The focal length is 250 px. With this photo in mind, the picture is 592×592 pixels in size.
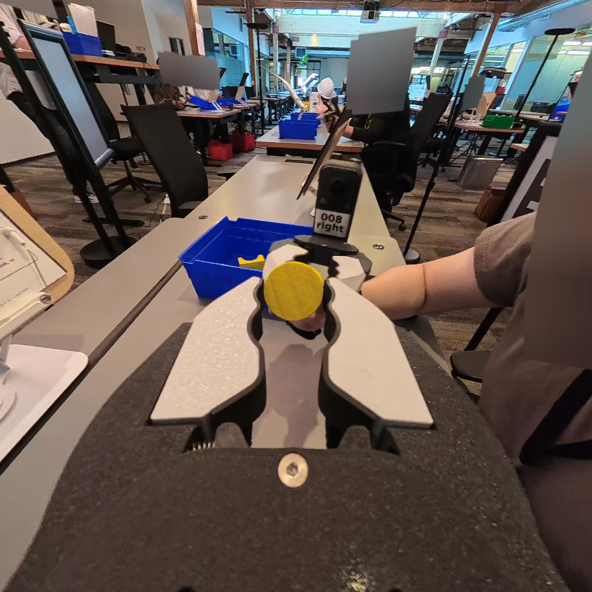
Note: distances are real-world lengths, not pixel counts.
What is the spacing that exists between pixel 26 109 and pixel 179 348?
3145 millimetres

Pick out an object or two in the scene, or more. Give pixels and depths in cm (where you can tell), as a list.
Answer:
- yellow cylinder block [293,289]: 12.3 cm
- yellow arch block [251,264]
- blue bin [221,256]: 61.8 cm
- grey table [128,304]: 50.7 cm

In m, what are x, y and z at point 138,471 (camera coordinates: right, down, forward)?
(-0.033, 0.037, 0.052)

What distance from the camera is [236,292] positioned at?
11.2 centimetres

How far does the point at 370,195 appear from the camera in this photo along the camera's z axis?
3.938 feet

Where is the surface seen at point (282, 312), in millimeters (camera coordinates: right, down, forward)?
(-7, 8, 127)

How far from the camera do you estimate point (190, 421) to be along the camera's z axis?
6.2 centimetres

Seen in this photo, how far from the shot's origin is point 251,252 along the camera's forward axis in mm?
660

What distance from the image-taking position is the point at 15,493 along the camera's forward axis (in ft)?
0.887

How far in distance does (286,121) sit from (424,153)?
4082mm

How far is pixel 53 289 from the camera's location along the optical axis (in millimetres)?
333

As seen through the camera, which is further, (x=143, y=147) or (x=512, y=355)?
(x=143, y=147)

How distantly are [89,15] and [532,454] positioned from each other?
2803mm

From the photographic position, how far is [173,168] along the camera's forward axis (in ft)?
4.180

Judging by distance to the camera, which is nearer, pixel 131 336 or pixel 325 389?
pixel 325 389

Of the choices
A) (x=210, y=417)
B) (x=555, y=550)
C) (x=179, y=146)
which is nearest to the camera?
(x=210, y=417)

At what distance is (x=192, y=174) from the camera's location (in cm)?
143.6

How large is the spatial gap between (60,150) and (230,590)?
2.147m
